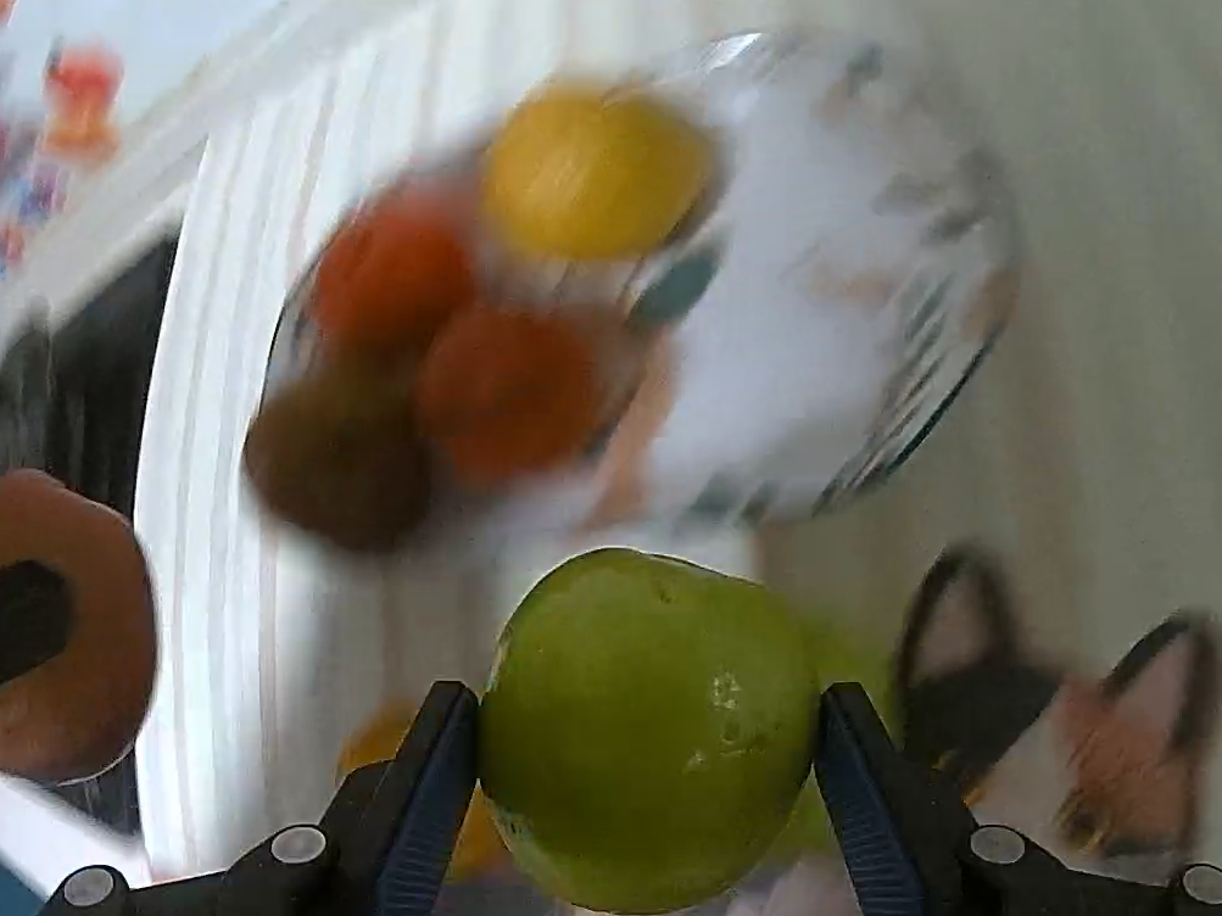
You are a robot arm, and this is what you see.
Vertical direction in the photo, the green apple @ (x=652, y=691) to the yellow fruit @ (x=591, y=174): up.
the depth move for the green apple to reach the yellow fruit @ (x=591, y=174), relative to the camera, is farther
